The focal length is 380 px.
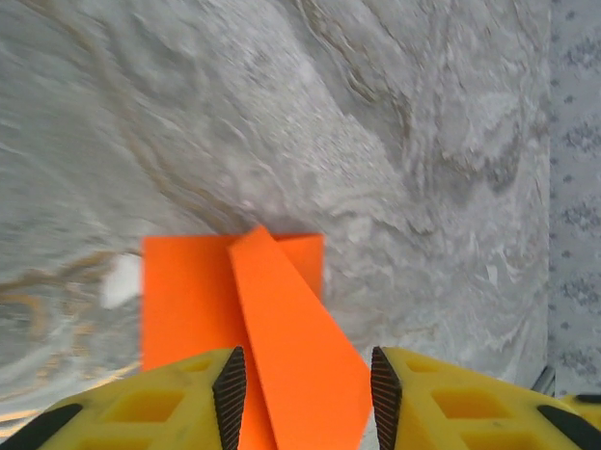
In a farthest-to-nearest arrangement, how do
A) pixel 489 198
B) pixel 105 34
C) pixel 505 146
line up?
pixel 505 146, pixel 489 198, pixel 105 34

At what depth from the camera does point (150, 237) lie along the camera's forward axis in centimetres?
13.8

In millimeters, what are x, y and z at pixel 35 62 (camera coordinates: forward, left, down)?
(111, 79, -48)

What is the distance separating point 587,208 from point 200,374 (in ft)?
2.105

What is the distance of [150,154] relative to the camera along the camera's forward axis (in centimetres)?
13.7

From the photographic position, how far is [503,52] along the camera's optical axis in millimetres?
380

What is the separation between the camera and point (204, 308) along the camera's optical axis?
155mm

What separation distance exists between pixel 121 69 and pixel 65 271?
0.069 meters

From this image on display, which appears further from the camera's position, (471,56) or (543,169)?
(543,169)

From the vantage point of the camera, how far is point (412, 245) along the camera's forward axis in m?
0.269

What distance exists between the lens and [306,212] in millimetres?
194

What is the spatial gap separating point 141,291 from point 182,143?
2.26 inches

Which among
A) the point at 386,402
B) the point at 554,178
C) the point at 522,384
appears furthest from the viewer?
the point at 554,178

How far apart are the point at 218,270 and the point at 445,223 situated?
0.212m

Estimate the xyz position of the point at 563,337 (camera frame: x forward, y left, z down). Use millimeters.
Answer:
(586, -415, 178)

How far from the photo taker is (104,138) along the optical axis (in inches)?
4.95

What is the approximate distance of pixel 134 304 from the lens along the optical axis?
0.135 meters

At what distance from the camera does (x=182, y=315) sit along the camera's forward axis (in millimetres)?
148

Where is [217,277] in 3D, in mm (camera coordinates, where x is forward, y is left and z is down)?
(158, 35, 22)

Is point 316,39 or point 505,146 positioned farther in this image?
point 505,146

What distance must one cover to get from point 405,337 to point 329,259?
106 mm

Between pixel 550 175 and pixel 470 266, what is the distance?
335 millimetres

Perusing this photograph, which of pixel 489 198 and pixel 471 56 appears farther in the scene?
pixel 489 198
